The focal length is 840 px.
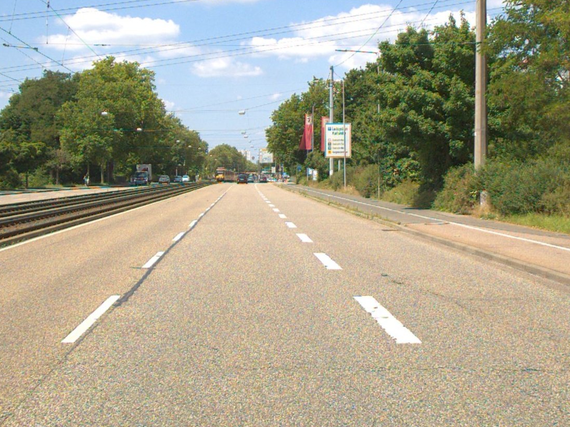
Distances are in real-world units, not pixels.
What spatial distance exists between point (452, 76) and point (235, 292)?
83.7 feet

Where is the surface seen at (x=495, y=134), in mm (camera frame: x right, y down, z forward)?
(9389, -3355, 37535)

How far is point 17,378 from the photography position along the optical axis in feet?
21.1

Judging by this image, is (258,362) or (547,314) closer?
(258,362)

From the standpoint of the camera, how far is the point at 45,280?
39.8ft

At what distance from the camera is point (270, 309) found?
975 centimetres

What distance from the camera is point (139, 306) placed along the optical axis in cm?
993

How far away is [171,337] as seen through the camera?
26.3 ft

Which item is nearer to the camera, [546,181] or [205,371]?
[205,371]

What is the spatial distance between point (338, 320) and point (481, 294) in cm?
284

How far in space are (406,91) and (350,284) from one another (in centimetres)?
2351

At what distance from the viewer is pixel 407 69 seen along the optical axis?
3614 cm

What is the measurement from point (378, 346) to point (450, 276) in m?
5.52

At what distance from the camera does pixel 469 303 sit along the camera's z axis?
33.4 ft

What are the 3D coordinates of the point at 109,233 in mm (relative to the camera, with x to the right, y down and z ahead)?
(-4517, 496, 21549)

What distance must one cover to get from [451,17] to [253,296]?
2718cm

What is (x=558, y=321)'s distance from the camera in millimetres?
9140

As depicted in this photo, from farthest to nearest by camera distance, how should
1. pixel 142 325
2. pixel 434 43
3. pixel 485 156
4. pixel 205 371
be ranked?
pixel 434 43, pixel 485 156, pixel 142 325, pixel 205 371

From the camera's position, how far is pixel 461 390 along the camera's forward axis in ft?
20.3

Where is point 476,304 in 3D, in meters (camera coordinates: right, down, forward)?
(2.31, 1.05, 10.25)

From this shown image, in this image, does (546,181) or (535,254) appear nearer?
(535,254)

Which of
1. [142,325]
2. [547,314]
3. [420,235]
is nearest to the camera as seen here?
[142,325]

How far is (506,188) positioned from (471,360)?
1983 centimetres
